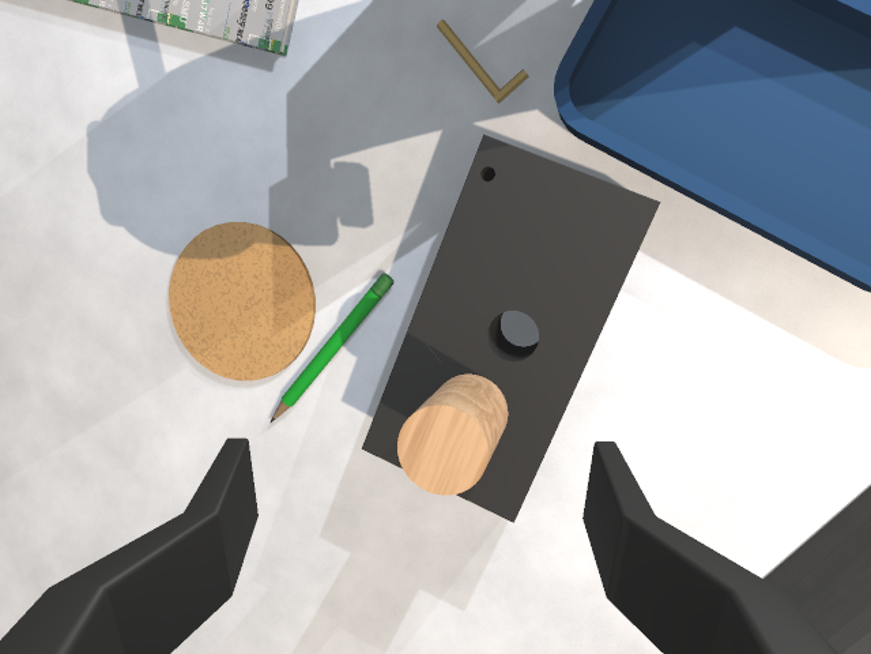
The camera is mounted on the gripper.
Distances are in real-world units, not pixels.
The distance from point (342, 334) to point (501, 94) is 0.162 m.
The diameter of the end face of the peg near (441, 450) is 0.039 m.
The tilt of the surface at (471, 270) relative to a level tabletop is 0°.
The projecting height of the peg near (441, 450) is 0.064 m.
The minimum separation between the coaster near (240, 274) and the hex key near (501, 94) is 0.145 m.
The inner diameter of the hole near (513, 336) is 0.026 m.
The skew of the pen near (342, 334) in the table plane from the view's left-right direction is 49°.
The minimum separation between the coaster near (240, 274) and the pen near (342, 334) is 0.009 m.
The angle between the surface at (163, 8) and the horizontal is 0°.
